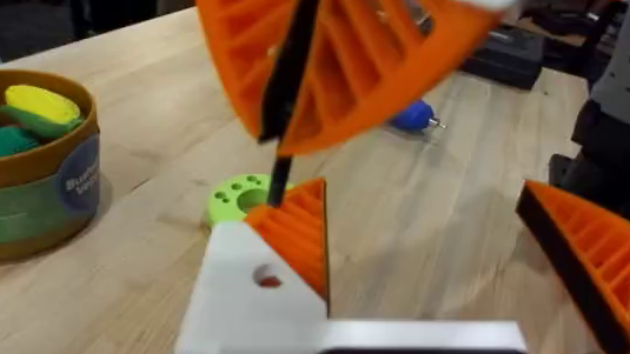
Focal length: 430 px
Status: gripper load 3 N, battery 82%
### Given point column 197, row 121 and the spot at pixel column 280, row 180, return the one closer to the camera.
the spot at pixel column 280, row 180

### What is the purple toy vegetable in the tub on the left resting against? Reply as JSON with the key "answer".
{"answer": "The toy vegetable in the tub is yellow and green, not purple; it rests against the tub's rim and a teal item."}

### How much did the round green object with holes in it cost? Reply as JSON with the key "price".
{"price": "can't tell from the photo"}

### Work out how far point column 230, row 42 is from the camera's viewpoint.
about 12.9 centimetres

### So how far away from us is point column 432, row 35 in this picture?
about 10.1 centimetres

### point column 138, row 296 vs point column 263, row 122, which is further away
point column 138, row 296

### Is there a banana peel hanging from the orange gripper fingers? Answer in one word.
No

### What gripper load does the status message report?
The reported gripper load is 3 N.

